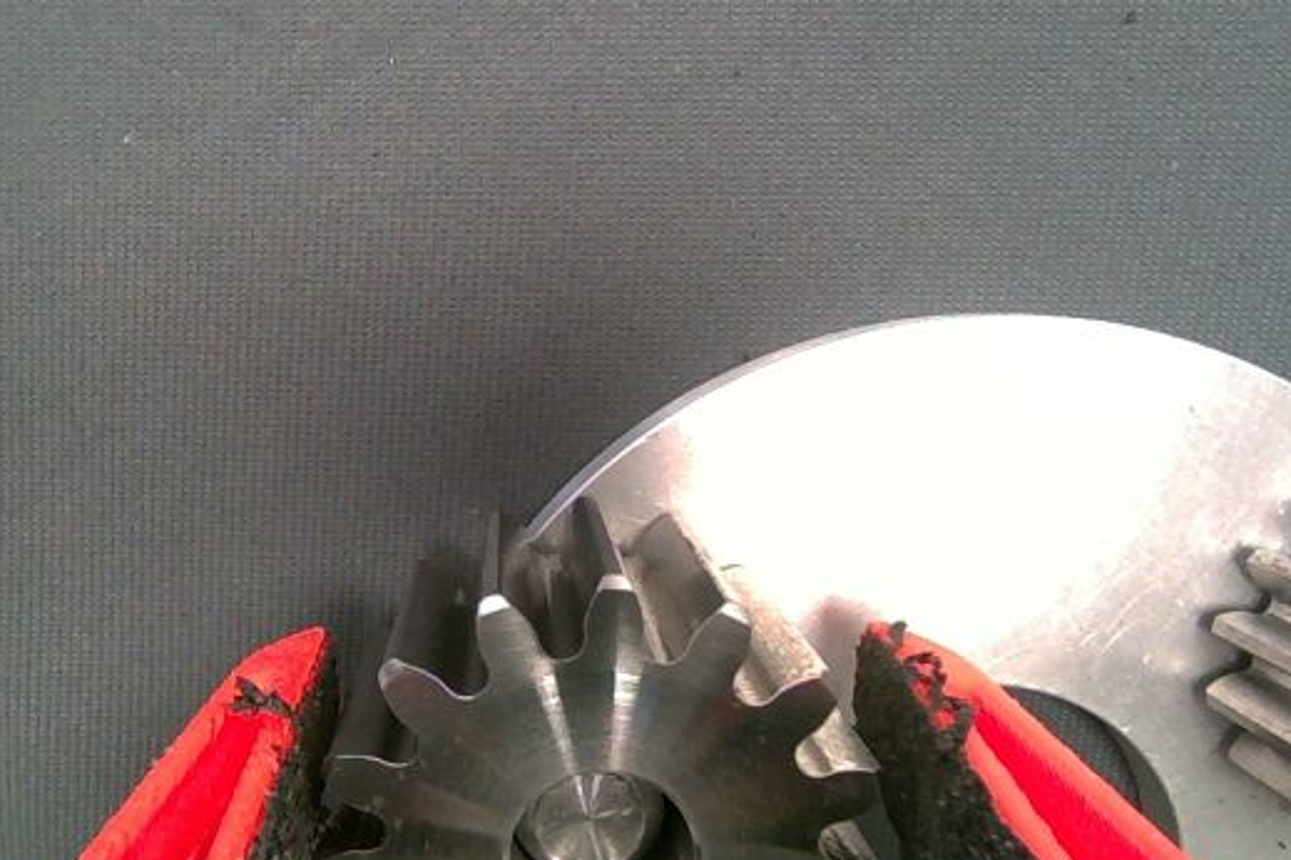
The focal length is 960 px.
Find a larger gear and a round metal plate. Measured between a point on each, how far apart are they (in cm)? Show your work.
Larger gear: pixel (615, 779), depth ≈ 8.5 cm
Round metal plate: pixel (1036, 490), depth ≈ 10.6 cm
Difference across the image ≈ 5.5 cm
Depth difference = 10.6 − 8.5 = 2.1 cm
Straight-line distance = √(difference across the image² + depth difference²) = √(5.5² + 2.1²) = 5.9 cm
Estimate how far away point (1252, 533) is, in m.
0.106
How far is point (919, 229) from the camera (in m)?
0.112
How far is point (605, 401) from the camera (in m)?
0.115
